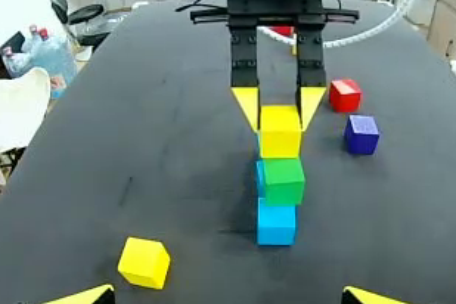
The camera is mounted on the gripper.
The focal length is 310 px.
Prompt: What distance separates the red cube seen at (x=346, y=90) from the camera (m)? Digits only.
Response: 0.353

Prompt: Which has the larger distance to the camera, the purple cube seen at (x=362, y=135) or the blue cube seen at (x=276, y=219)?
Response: purple cube

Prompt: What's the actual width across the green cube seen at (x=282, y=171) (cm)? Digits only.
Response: 3.2

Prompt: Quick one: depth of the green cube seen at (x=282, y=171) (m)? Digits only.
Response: 0.239

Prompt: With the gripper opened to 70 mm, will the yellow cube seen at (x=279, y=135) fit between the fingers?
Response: yes

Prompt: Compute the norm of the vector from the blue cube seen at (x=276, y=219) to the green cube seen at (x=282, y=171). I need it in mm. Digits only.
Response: 38

